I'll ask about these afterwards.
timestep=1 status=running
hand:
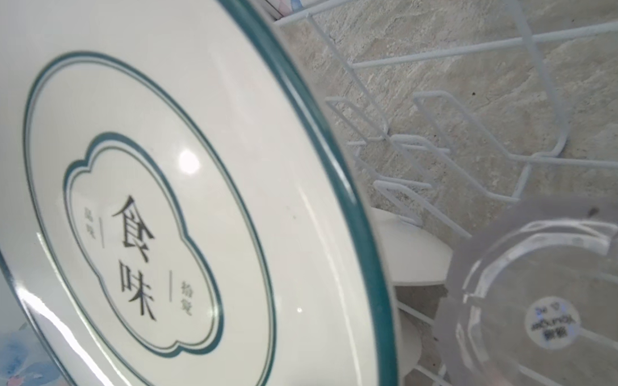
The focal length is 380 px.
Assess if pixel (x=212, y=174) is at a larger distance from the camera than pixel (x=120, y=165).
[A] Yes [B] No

[B]

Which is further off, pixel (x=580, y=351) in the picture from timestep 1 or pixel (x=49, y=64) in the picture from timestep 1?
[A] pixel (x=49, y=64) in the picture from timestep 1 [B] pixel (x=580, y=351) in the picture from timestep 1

[A]

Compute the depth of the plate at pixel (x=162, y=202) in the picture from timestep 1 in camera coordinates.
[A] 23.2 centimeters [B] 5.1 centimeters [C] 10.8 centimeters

[C]

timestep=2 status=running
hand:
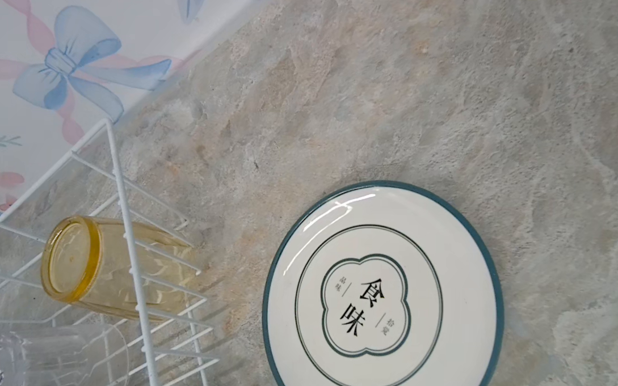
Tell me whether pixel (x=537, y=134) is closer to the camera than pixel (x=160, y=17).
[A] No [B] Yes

[B]

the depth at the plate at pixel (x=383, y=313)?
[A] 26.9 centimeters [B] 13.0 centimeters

[A]

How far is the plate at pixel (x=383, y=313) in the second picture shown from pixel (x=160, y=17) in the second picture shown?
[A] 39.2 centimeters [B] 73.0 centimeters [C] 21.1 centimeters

[A]

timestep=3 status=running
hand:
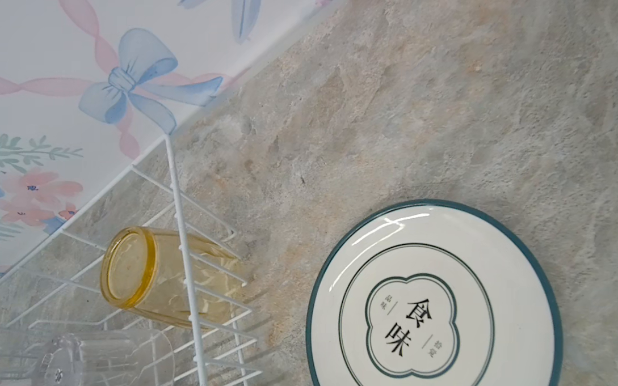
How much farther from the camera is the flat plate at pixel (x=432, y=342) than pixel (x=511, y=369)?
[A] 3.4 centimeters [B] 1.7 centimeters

[A]

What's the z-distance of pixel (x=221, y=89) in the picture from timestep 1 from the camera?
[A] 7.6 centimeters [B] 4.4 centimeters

[A]

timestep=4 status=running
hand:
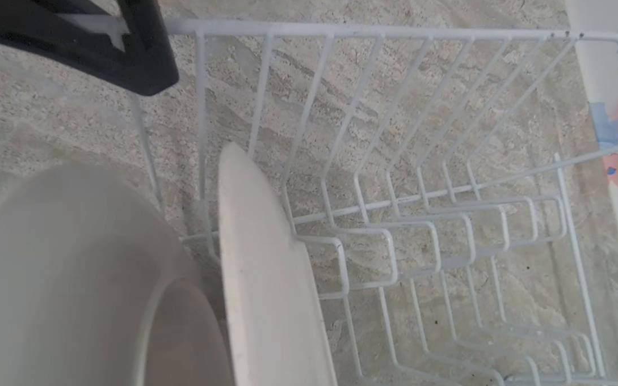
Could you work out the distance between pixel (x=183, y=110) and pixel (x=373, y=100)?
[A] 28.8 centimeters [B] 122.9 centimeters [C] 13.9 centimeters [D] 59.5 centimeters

[C]

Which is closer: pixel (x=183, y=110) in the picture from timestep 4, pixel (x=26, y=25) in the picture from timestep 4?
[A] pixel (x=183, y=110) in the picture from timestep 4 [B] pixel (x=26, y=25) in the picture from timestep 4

[B]

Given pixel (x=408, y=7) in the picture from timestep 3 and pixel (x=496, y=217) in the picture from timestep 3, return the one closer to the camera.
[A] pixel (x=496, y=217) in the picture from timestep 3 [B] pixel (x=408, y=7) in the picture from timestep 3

[A]

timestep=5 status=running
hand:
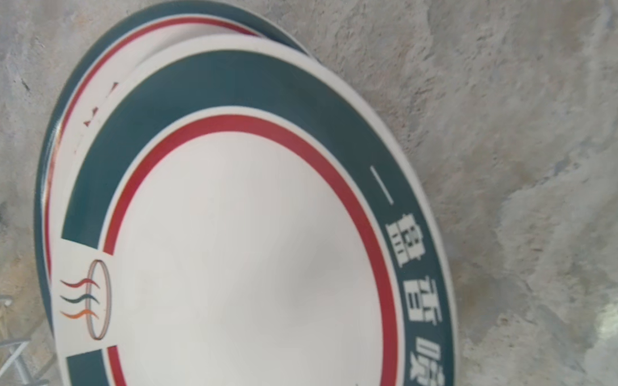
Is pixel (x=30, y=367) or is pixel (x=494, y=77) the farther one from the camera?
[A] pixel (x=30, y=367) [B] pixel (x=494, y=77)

[A]

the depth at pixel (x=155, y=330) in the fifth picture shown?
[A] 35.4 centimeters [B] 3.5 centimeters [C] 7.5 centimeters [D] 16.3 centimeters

[D]

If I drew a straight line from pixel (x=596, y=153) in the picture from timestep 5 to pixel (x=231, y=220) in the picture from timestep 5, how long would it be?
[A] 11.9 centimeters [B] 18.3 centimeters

[A]

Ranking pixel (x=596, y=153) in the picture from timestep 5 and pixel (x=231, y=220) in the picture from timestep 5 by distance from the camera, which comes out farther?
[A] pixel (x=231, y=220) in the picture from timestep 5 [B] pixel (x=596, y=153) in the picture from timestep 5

[A]

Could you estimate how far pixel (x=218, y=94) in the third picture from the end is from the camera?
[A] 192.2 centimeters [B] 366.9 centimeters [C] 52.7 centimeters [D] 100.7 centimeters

[C]

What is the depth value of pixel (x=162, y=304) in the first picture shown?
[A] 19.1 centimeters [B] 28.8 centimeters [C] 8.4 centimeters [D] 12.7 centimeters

[D]

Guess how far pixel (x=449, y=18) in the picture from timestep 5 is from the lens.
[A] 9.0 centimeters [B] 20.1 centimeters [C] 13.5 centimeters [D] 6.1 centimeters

[C]

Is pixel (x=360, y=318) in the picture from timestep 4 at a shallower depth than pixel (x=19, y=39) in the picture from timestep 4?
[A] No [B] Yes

[A]

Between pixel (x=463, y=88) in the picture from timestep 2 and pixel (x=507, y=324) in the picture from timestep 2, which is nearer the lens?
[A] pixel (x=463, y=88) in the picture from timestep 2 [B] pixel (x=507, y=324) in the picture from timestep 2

[B]

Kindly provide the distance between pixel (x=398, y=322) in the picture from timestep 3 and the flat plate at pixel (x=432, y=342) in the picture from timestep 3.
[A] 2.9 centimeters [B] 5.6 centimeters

[A]

